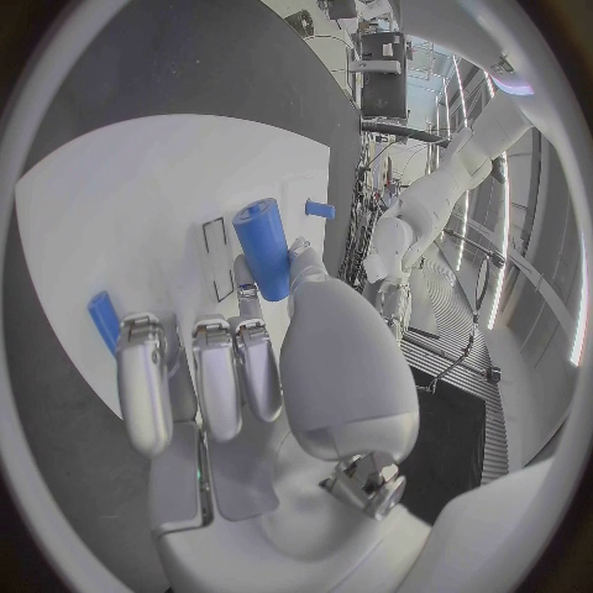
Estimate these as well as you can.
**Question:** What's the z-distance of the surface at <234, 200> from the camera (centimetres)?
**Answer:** Approx. 13.6 cm

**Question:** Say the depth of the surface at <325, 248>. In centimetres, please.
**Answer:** Approx. 37.9 cm

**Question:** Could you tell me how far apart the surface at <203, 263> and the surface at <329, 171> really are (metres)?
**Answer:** Approx. 0.293 m

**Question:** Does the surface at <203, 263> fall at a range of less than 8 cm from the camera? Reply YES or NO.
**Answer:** NO

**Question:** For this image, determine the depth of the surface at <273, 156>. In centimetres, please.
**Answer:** Approx. 16.2 cm

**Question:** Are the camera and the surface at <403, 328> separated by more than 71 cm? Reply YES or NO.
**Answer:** NO

